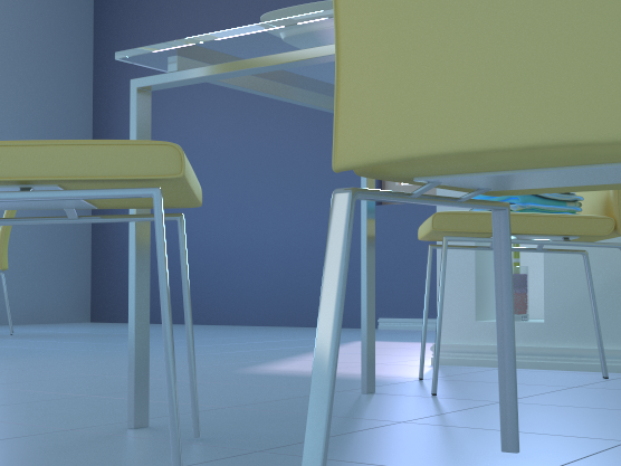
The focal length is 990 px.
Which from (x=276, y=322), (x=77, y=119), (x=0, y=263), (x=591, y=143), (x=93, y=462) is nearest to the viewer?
(x=591, y=143)

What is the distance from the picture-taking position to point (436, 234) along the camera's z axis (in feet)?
6.98

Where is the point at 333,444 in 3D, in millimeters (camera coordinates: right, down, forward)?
(32, 297, 1392)

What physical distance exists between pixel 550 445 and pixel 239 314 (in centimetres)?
506

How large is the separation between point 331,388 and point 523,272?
6.32ft

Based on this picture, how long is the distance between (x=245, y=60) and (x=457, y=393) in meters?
0.92

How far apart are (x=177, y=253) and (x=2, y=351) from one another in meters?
3.02

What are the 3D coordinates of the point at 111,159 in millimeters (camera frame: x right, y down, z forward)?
(-215, -80, 1098)

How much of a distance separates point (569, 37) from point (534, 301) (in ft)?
7.73

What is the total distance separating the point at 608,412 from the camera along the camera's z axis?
170 centimetres

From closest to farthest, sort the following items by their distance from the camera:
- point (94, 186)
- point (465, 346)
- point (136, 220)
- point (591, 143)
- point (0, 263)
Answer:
1. point (591, 143)
2. point (94, 186)
3. point (136, 220)
4. point (465, 346)
5. point (0, 263)

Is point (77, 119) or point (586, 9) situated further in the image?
point (77, 119)

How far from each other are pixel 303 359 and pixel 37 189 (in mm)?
2076

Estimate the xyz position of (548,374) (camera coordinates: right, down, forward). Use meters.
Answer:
(0.61, 0.36, 2.49)

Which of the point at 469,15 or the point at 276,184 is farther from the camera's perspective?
the point at 276,184

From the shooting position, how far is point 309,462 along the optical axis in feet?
2.97

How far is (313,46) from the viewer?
58.4 inches

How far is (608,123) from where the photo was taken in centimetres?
78

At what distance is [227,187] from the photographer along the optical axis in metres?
6.46

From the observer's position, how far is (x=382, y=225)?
5688 mm

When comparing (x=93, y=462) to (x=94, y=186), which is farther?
(x=93, y=462)

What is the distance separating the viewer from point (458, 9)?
34.0 inches

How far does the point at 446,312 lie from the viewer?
2868mm
